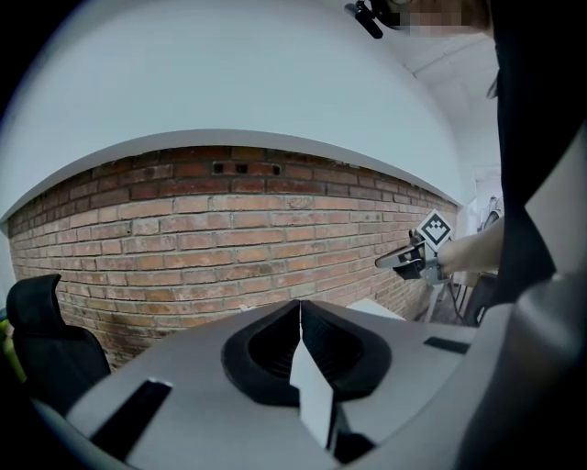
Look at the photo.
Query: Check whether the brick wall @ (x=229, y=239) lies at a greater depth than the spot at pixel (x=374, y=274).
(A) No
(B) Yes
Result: A
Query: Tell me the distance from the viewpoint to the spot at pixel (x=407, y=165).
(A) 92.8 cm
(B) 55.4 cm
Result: B
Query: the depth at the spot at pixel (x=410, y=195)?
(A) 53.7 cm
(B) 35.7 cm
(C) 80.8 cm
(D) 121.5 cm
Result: C
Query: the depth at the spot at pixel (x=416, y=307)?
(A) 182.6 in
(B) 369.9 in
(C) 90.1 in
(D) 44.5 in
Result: D
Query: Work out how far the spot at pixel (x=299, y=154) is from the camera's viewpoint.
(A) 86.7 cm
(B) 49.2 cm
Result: B
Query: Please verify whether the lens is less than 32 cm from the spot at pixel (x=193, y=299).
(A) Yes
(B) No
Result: B
